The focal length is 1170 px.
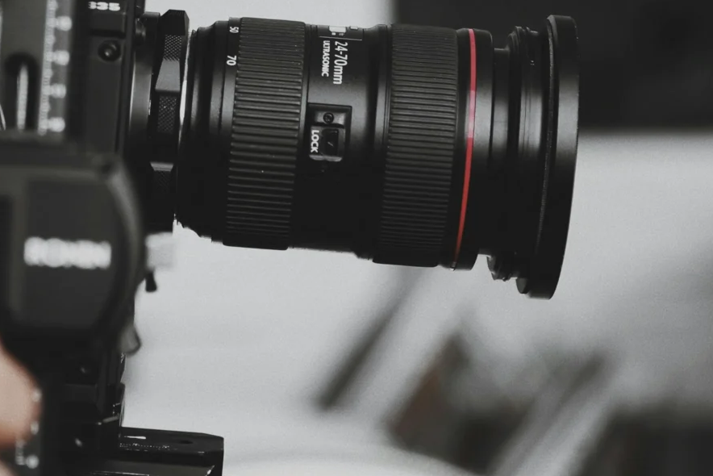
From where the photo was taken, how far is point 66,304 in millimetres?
335

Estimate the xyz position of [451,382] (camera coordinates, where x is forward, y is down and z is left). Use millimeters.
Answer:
(2020, 237, -153)

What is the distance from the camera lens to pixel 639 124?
2273mm

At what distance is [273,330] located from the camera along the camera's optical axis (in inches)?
84.6

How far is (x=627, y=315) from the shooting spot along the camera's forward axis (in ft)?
7.49

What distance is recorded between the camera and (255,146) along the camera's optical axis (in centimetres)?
56

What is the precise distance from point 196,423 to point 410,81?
2.39ft

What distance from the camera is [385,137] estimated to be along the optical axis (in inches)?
22.7

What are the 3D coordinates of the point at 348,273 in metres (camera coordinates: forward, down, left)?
(2.15, 0.06, 0.02)

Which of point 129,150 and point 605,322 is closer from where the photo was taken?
point 129,150

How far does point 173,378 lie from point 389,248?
5.19 feet

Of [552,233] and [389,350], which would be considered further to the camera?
[389,350]

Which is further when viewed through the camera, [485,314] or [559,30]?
[485,314]

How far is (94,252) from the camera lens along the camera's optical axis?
1.10 feet

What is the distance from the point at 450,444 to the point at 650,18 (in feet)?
2.99

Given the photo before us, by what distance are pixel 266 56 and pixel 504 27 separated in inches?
68.0

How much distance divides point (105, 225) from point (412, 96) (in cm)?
27

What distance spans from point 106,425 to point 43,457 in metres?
0.12

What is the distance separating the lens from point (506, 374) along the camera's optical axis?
6.89 ft

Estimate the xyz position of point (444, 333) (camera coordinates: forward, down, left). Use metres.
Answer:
(1.98, 0.15, -0.14)

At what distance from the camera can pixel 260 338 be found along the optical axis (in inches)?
84.4
